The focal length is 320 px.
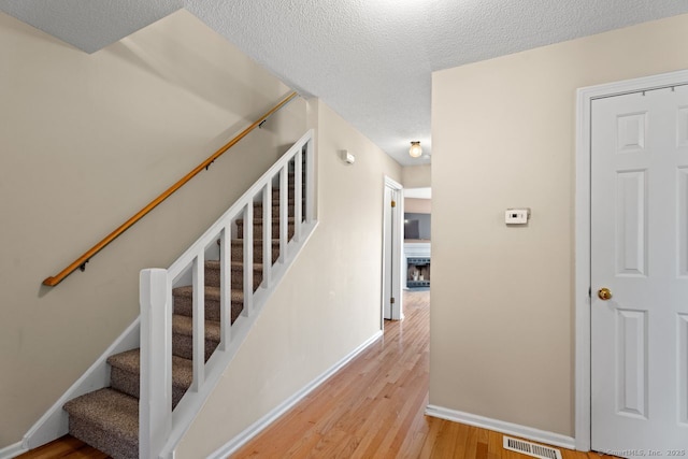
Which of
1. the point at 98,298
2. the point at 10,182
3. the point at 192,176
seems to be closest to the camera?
the point at 10,182

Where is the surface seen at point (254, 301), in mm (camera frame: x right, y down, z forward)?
(-585, 470, 2113)

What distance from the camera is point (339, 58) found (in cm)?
216

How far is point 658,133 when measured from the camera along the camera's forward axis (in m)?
1.72

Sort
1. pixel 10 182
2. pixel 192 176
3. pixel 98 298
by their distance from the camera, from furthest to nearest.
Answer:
pixel 192 176 → pixel 98 298 → pixel 10 182

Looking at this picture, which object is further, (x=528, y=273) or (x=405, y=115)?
(x=405, y=115)

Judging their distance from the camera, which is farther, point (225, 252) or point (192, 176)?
point (192, 176)

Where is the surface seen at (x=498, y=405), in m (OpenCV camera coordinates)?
(0.99, 1.13, 2.07)

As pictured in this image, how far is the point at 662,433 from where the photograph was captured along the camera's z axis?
170cm

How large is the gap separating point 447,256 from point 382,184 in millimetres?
2207

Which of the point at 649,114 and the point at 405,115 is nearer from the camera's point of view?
the point at 649,114

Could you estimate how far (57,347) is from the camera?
1.92 metres

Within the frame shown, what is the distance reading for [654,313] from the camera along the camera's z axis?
173 cm

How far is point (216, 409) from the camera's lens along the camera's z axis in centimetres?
173

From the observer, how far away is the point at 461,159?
222 centimetres

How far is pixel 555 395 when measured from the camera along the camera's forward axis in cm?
193

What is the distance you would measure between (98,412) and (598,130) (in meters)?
3.26

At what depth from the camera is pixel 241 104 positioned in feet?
10.8

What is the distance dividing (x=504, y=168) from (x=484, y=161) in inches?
5.2

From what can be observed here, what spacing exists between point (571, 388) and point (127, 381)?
2.68 m

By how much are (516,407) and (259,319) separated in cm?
170

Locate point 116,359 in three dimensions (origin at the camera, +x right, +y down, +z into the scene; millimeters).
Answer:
(-1441, 825, 2055)

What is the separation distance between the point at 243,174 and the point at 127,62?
4.22 ft
